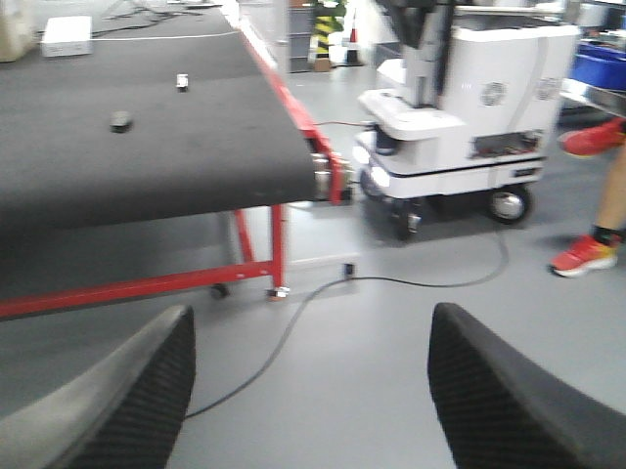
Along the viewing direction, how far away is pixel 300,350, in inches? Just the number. 55.7
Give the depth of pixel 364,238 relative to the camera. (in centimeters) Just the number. 195.3
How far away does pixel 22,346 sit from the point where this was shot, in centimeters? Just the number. 145.1
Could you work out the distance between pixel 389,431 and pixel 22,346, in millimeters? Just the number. 1094
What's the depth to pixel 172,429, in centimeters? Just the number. 10.3
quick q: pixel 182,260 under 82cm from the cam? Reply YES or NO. NO
